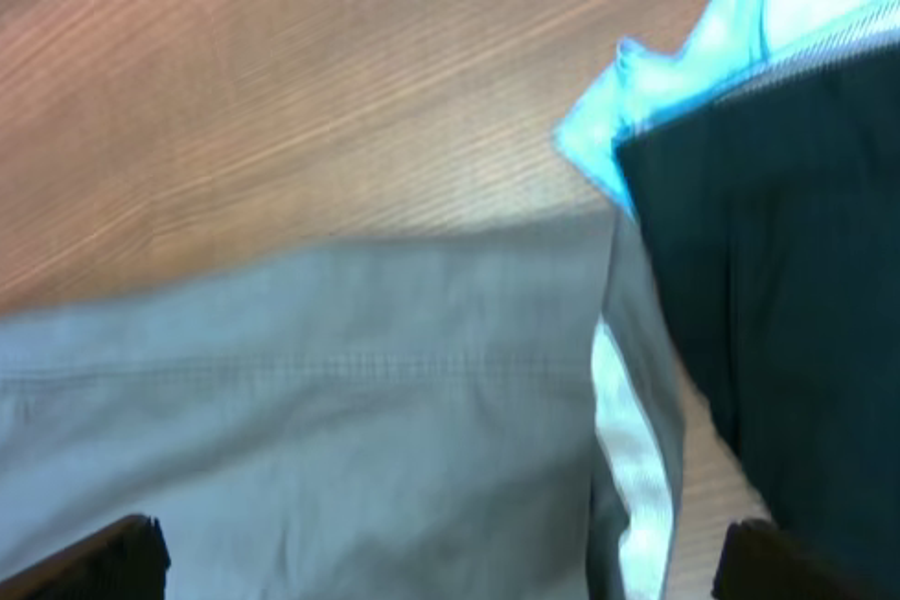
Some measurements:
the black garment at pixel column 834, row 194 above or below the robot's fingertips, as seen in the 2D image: above
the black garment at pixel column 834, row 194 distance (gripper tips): 0.251 m
